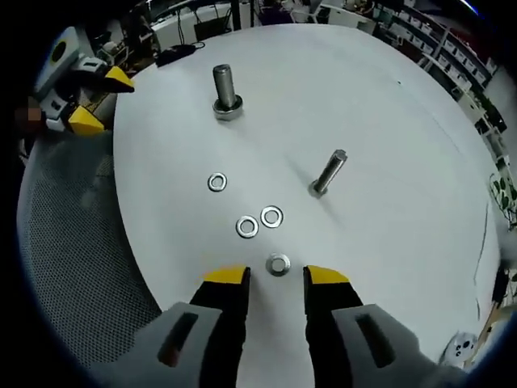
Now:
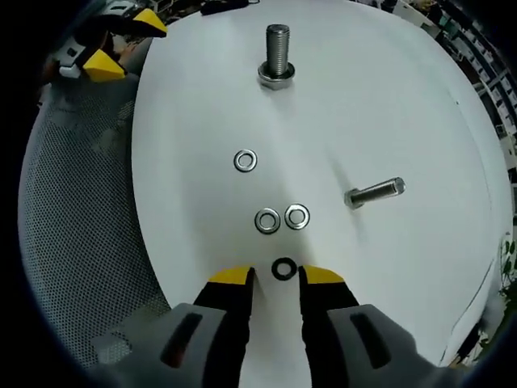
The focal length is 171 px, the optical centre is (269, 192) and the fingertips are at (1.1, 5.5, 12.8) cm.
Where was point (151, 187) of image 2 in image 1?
[140, 224]
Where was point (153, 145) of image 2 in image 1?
[136, 187]
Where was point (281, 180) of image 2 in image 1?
[249, 191]
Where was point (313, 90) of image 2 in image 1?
[262, 111]
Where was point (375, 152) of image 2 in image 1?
[325, 145]
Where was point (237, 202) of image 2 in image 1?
[216, 217]
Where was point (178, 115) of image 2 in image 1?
[152, 157]
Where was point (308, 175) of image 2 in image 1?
[272, 181]
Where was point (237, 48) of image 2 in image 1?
[192, 92]
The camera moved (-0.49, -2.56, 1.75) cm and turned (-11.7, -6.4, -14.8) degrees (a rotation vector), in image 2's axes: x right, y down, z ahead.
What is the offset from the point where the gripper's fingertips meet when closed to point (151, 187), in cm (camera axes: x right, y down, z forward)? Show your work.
Same point in image 1: (140, 224)
Lens distortion: large, but it has little effect on this depth
Without the rotation = (140, 224) rotated by (11.7, 6.4, 14.8) degrees = (168, 159)
Disparity in y = 159 - 187 = -28 px
Pixels from centre = 159 - 192 = -33 px
Depth = (focal length * move down - pixels from centre * move ahead) / disparity = (171 * (-2.56) - (-33) * 1.75) / (-28) = (-437.76 - (-57.75)) / (-28) = -380.01 / (-28) = 13.6 cm
Right of the camera: about -11.4 cm
Down from the camera: about -0.5 cm
From the fingertips = (right, down, depth) - fingertips = (-11.4, -0.5, 13.6) - (1.1, 5.5, 12.8) = (-12.5, -6.0, 0.8) cm
Between the fingers? no
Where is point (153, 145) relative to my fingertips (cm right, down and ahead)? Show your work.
Same point in image 1: (136, 187)
Lens distortion: large, but it has little effect on this depth
Without the rotation = (136, 187) rotated by (11.7, 6.4, 14.8) degrees = (169, 123)
Disparity in y = 123 - 145 = -22 px
Pixels from centre = 123 - 192 = -69 px
Depth = (focal length * move down - pixels from centre * move ahead) / disparity = (171 * (-2.56) - (-69) * 1.75) / (-22) = (-437.76 - (-120.75)) / (-22) = -317.01 / (-22) = 14.4 cm
Right of the camera: about -12.1 cm
Down from the camera: about -5.0 cm
From the fingertips = (right, down, depth) - fingertips = (-12.1, -5.0, 14.4) - (1.1, 5.5, 12.8) = (-13.2, -10.5, 1.6) cm
Between the fingers? no
